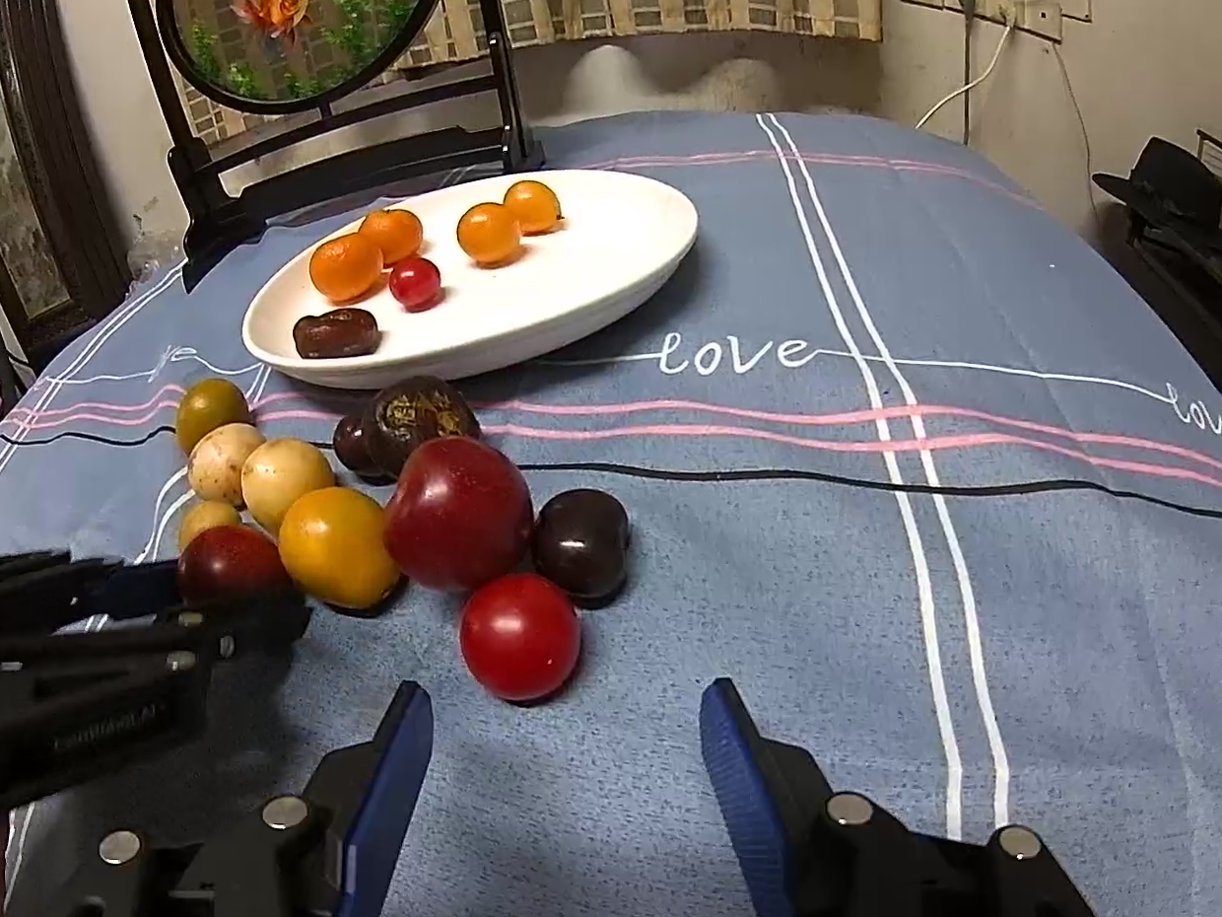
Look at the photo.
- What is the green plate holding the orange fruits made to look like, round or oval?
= Oval, but the plate is white, not green.
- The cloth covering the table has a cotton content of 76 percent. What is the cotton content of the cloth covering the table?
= 76 percent
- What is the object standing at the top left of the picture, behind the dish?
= It is a black-framed round decorative screen on a stand, with a flower design.
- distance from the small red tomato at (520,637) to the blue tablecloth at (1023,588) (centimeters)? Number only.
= 14.7
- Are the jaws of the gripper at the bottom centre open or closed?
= They are open.
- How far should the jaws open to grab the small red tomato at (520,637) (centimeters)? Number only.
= 3.1
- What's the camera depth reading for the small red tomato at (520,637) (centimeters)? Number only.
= 14.7
